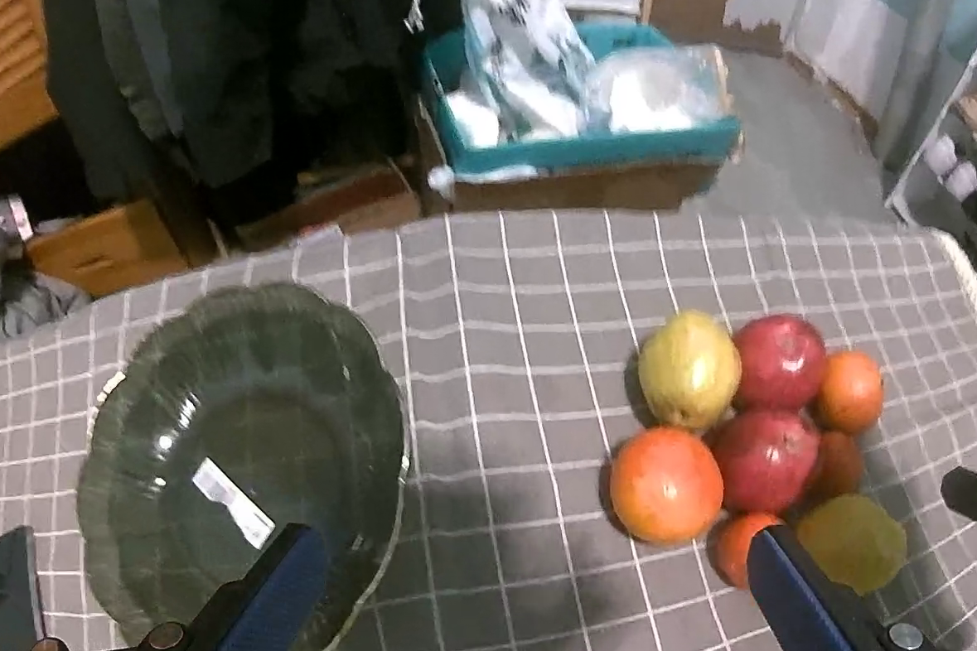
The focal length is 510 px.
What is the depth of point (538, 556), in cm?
26.5
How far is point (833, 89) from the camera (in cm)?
136.0
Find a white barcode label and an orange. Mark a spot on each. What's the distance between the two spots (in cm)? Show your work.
White barcode label: pixel (254, 525), depth ≈ 26.8 cm
Orange: pixel (664, 473), depth ≈ 25.1 cm
Offset in the image plane ≈ 24.1 cm
Depth offset = 26.8 - 25.1 = 1.7 cm
Distance = √(offset in the image plane² + depth offset²) = √(24.1² + 1.7²) = 24.2 cm
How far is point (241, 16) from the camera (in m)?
0.340
